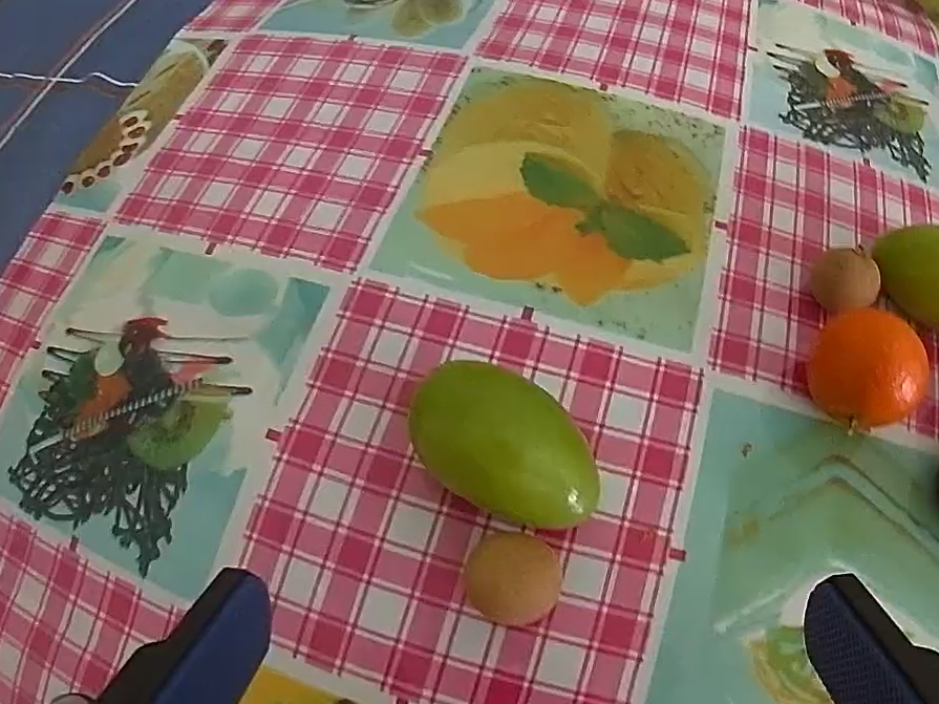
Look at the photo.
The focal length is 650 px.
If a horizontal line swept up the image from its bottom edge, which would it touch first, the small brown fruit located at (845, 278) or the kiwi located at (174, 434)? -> the kiwi
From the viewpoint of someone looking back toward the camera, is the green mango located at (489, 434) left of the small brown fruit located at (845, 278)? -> no
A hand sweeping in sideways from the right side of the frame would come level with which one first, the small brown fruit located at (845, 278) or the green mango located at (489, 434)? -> the small brown fruit
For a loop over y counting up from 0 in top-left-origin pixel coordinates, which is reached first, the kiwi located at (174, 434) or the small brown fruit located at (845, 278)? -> the small brown fruit
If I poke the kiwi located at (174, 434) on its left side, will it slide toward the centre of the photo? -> yes
